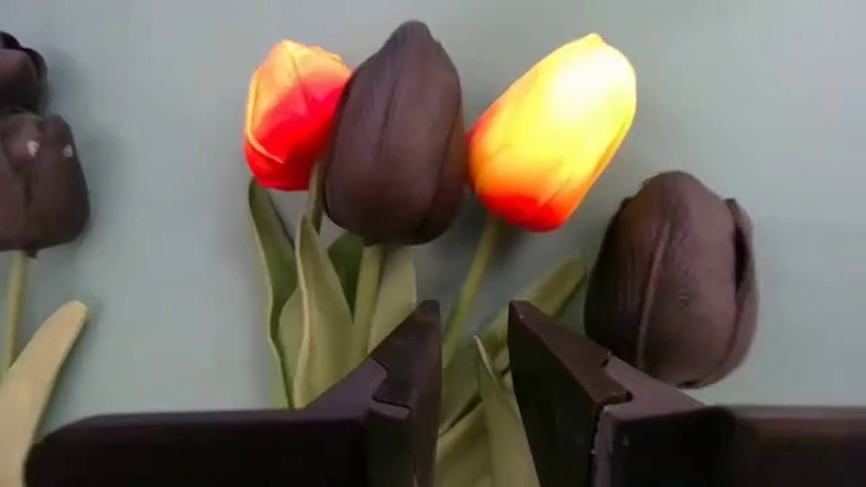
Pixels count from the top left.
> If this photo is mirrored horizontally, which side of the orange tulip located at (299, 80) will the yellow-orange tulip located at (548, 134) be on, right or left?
Left.
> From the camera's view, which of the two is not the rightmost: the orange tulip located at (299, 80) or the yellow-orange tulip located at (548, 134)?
The orange tulip.
